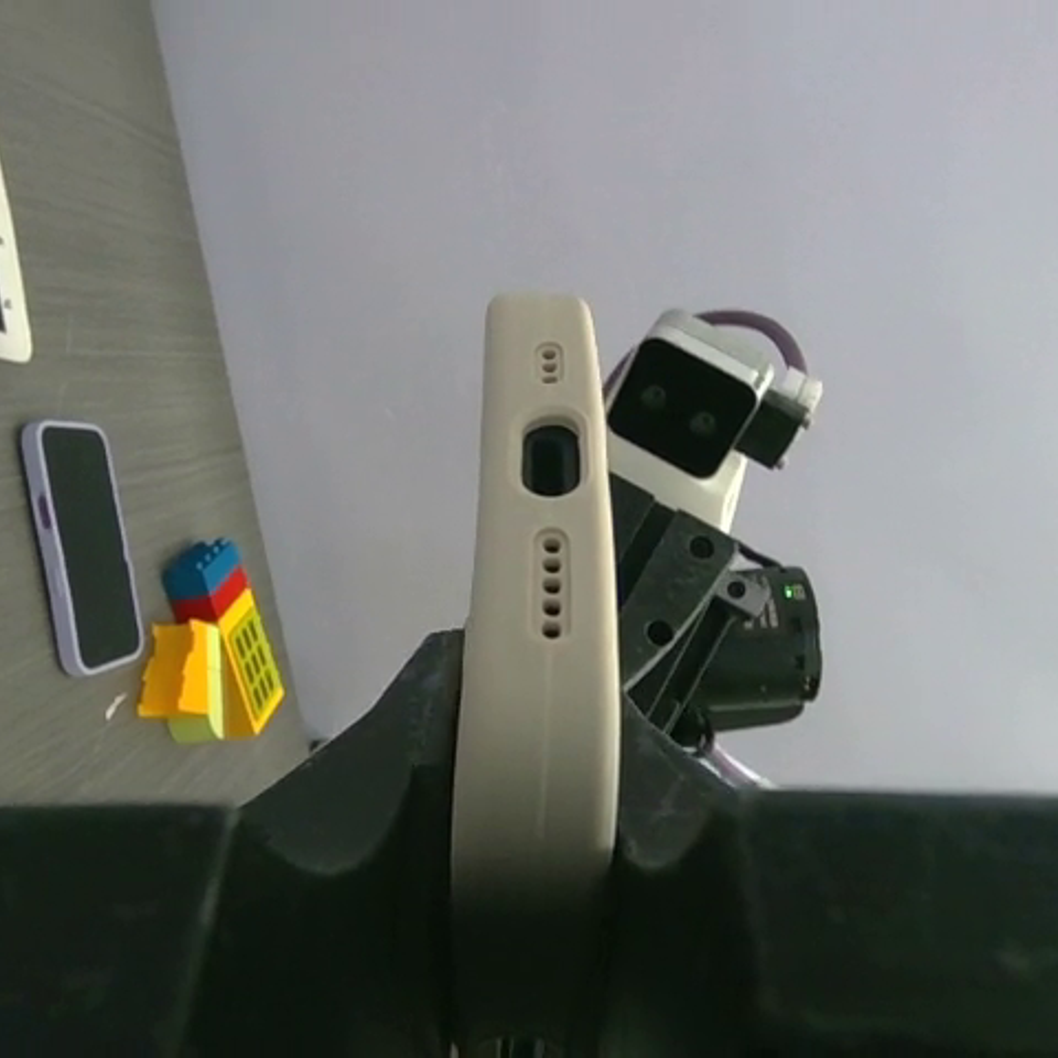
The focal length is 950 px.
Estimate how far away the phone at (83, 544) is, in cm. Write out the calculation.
True size ≈ 15.2 cm
Edges: (60, 421), (106, 668)
Apparent size = √((106 − 60)² + (668 − 421)²) = 251 px
Depth = focal length × true size / apparent size = 950 × 15.2 / 251 = 57.5 cm
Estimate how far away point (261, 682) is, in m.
0.738
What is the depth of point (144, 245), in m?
0.734
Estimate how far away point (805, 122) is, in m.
0.804
